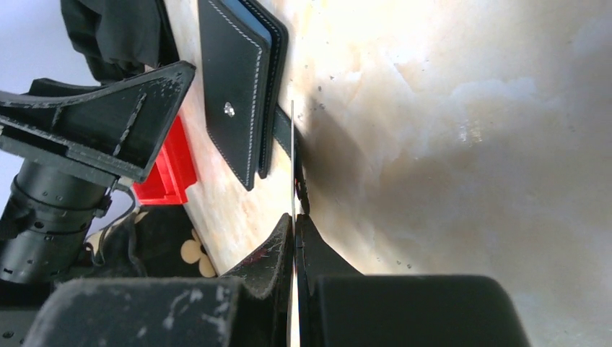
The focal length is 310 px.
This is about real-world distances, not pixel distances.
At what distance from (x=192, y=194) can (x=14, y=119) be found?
1.146 ft

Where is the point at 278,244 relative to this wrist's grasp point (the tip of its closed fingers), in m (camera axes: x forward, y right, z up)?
(-0.048, -0.005, -0.002)

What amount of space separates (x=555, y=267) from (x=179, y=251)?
61.7cm

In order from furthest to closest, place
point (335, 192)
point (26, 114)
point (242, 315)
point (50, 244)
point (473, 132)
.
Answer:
1. point (50, 244)
2. point (26, 114)
3. point (335, 192)
4. point (473, 132)
5. point (242, 315)

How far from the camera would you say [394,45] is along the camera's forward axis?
0.314 ft

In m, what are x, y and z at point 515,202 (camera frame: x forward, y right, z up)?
(0.081, 0.055, -0.007)

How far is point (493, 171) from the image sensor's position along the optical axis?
0.084m

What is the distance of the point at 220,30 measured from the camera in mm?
154

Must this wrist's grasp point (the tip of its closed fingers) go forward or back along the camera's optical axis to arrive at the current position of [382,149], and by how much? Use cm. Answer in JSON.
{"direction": "back", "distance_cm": 3.3}

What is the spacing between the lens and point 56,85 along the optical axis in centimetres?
24.2

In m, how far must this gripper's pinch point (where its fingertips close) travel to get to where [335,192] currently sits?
0.022

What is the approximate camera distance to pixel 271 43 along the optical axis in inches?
5.60

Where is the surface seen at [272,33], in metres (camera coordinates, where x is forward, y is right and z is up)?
(0.141, -0.015, 0.064)

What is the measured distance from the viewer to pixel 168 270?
56.9 centimetres

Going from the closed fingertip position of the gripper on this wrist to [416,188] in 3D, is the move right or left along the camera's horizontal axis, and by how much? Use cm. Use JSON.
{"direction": "right", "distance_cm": 4.2}

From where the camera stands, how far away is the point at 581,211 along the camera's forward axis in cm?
7.0

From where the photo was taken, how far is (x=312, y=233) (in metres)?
0.113

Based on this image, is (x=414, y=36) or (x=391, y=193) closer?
(x=414, y=36)

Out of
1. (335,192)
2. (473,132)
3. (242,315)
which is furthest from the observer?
(335,192)

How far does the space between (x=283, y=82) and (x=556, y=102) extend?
11.7cm

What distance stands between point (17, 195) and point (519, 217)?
0.970 feet

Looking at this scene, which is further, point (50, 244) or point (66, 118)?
point (50, 244)

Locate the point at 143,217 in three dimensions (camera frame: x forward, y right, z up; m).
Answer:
(0.618, -0.325, -0.085)

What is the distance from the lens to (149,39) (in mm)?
333

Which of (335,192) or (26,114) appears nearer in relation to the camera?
(335,192)

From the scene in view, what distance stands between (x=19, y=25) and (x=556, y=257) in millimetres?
815
